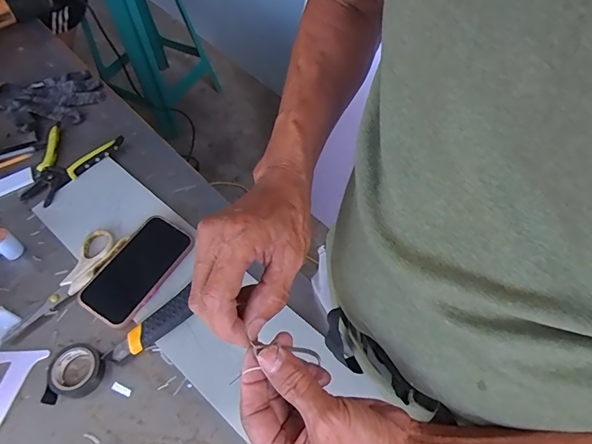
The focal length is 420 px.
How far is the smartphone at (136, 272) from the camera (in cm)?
54.9
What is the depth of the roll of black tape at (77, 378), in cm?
48.7
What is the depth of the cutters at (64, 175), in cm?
66.7
